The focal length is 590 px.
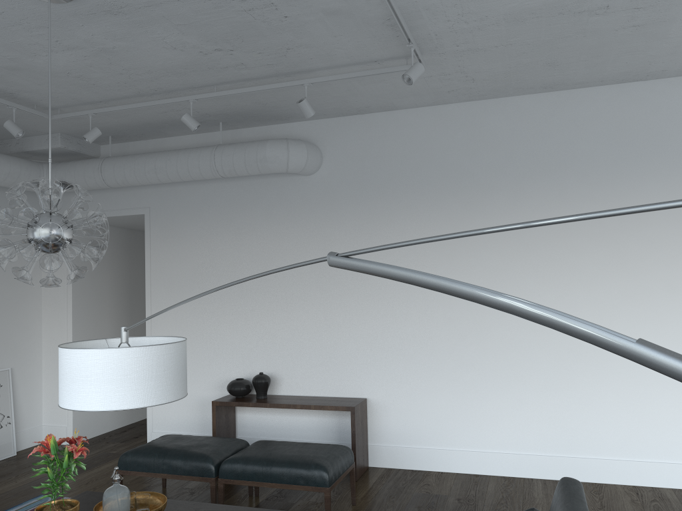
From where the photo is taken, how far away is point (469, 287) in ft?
3.00

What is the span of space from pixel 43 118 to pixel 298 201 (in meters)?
2.42

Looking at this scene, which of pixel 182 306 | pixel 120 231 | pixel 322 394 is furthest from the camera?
pixel 120 231

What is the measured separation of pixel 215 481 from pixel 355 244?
2367 mm

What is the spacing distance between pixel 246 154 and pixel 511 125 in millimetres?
2345

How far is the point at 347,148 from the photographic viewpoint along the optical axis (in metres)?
5.52

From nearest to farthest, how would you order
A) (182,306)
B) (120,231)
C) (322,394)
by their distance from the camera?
(322,394)
(182,306)
(120,231)

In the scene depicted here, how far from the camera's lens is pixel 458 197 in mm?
5183

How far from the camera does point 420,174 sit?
5294 mm

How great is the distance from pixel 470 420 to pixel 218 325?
2560 mm

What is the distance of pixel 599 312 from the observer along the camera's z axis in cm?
480

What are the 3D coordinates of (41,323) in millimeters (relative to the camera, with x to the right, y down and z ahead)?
(-3311, 755, 6533)

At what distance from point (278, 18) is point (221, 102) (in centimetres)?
167

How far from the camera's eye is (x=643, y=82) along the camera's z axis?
4.76 metres

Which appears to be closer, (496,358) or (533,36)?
(533,36)

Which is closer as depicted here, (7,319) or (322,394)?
(322,394)

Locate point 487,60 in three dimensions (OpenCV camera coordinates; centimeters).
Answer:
(105, -140, 423)

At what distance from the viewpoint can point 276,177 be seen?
5729 millimetres

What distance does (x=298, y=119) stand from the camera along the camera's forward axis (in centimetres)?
560

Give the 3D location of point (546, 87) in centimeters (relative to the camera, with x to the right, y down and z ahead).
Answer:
(169, -138, 486)

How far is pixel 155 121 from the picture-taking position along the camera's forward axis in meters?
5.54

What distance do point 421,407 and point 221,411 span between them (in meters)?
1.84

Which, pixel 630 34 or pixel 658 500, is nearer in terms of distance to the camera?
pixel 630 34
